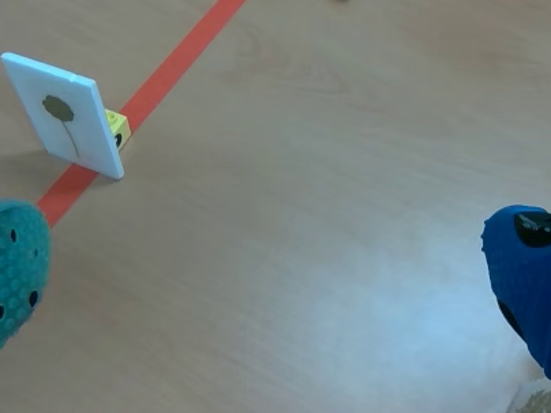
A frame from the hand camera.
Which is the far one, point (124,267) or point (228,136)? point (228,136)
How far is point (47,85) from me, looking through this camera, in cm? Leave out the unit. 31.3
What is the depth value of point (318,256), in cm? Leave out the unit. 35.6
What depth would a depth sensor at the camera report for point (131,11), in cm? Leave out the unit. 45.7
